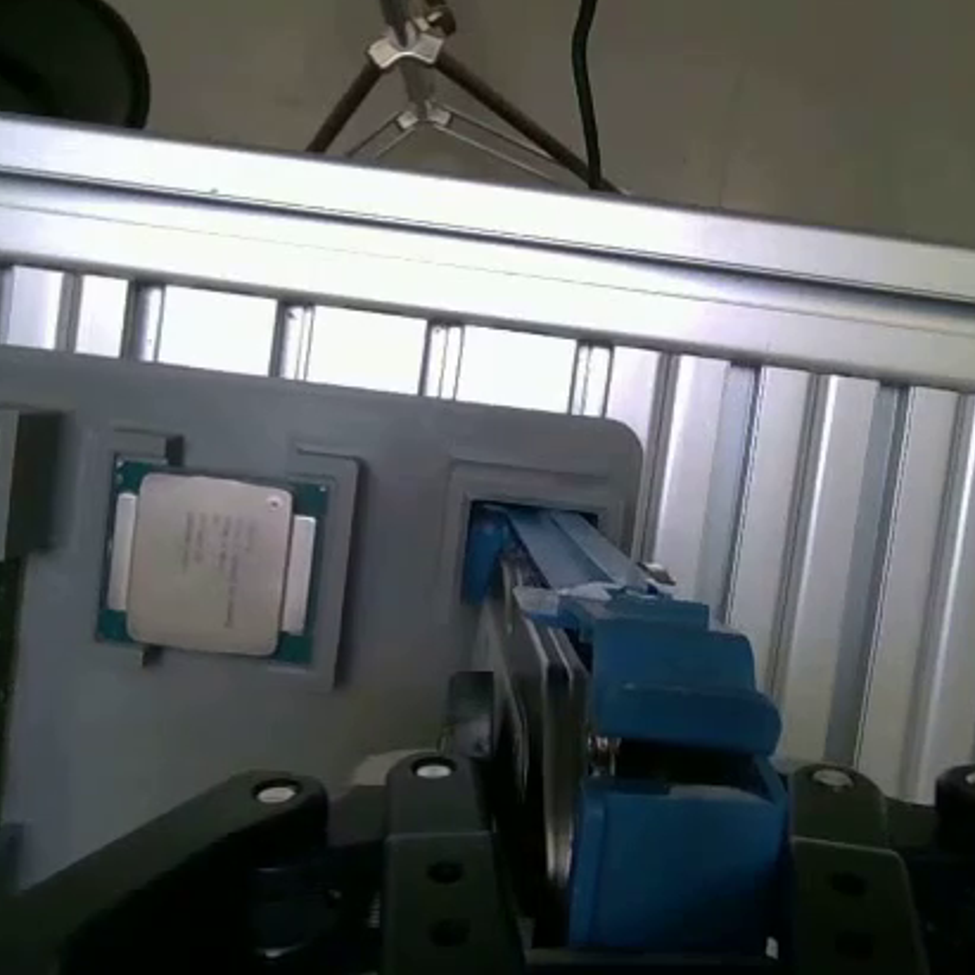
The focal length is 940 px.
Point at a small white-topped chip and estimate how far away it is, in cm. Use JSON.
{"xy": [212, 534], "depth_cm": 22.8}
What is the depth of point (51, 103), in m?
1.053
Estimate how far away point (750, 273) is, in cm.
25.2
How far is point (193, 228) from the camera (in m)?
0.249
